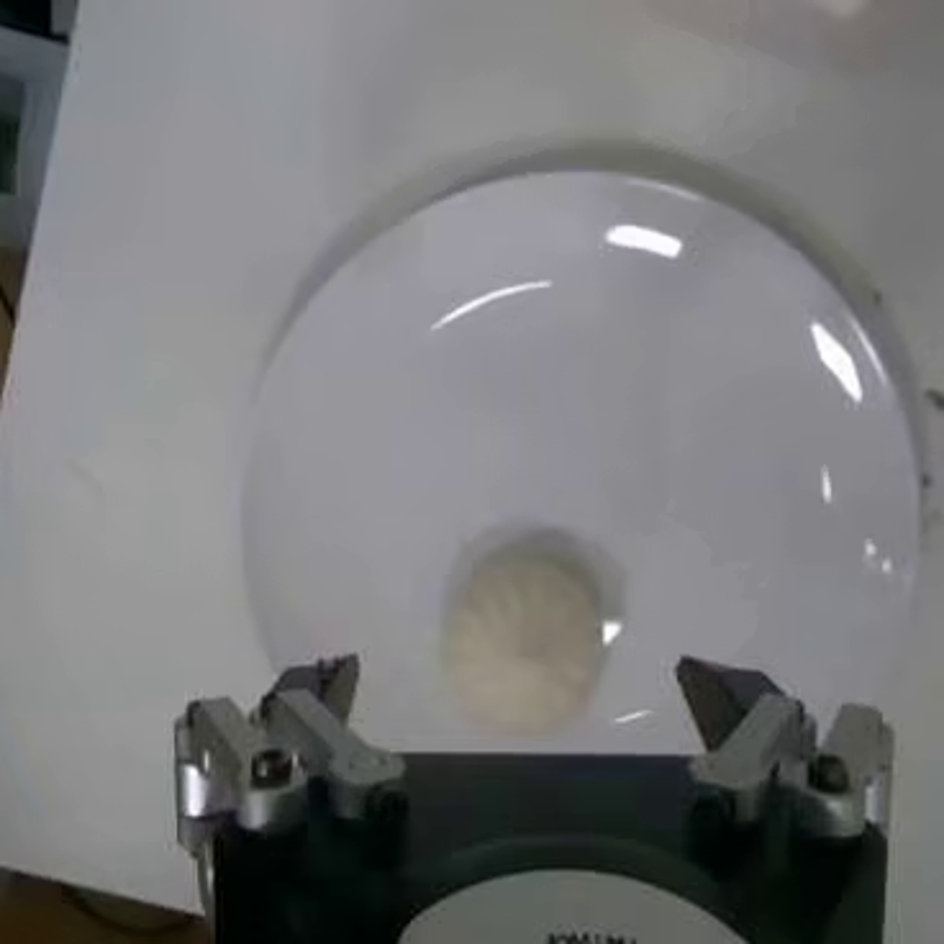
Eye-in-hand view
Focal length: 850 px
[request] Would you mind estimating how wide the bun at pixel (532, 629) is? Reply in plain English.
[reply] About 7.4 centimetres across.
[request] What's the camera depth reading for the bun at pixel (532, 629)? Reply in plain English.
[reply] 38.2 centimetres, roughly.
